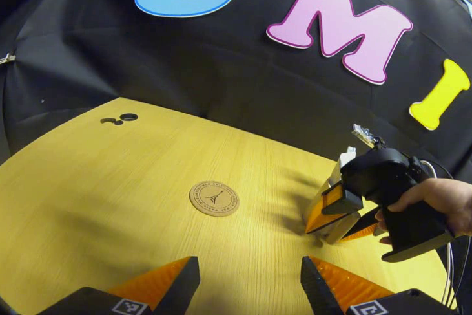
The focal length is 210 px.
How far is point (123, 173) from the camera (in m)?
0.331
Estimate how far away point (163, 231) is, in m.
0.274
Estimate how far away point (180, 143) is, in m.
0.466
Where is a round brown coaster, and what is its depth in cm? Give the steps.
Pixel: (215, 199)
Opposite edges: (190, 190), (237, 206)
Span in pixels = sqrt((237 - 190)^2 + (206 - 190)^2) = 50 px
True span ≈ 9.1 cm
Depth = focal length * true span / span in pixels = 210 * 9.1 / 50 = 38.2 cm
